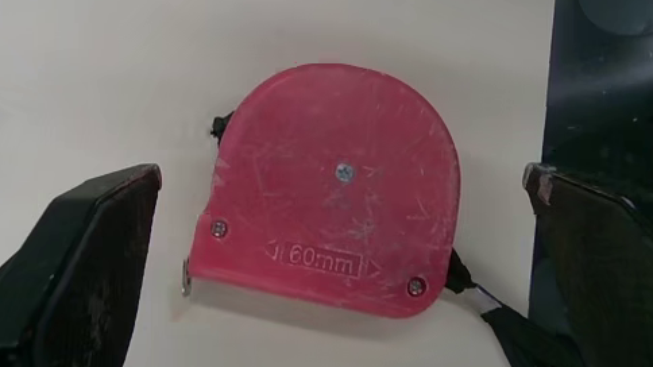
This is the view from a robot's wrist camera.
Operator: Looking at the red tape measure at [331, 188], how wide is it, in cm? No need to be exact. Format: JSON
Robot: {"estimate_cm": 6}
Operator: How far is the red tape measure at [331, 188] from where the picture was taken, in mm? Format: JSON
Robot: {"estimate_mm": 124}
